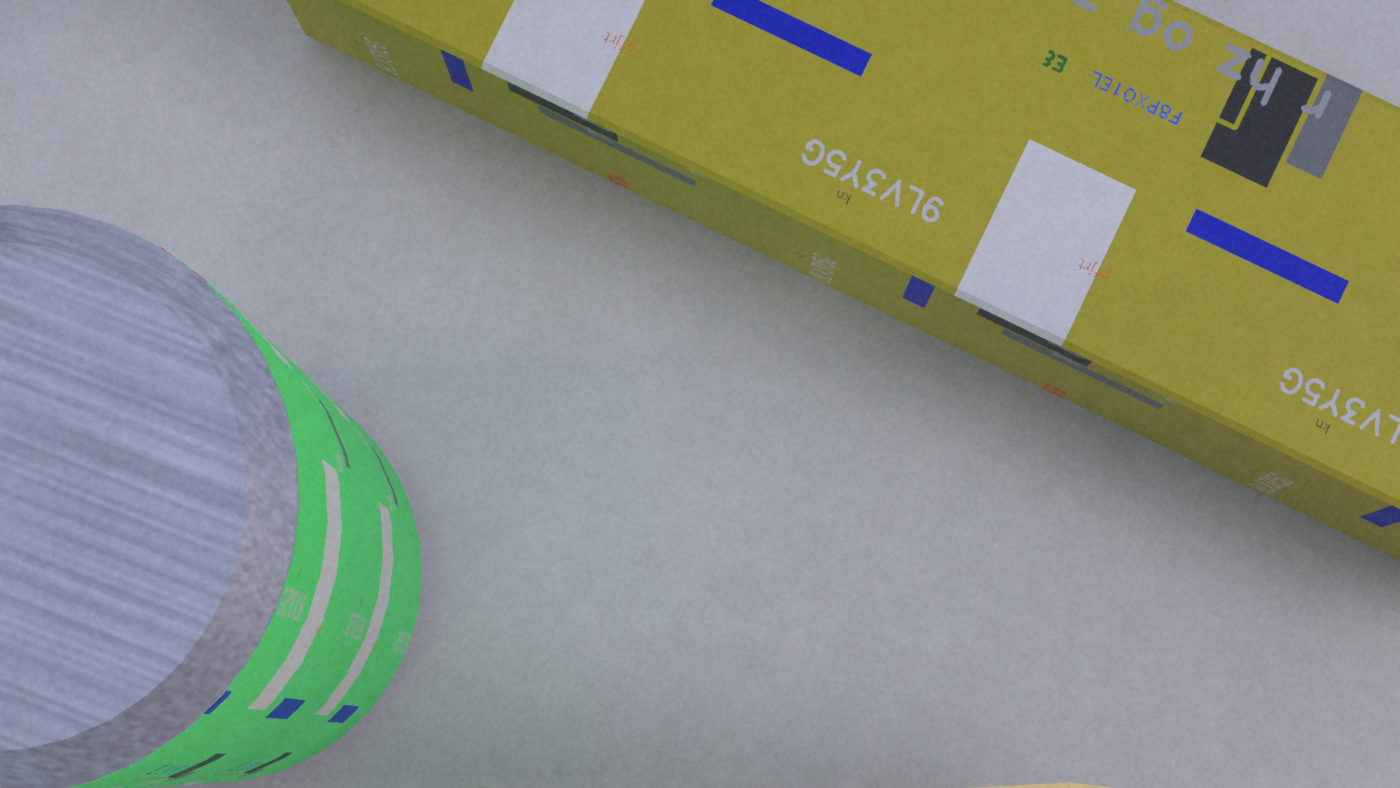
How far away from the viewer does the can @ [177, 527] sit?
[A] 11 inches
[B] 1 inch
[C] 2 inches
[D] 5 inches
[A]

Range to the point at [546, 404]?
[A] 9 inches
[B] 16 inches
[B]

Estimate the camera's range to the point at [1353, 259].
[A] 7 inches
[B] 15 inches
[B]

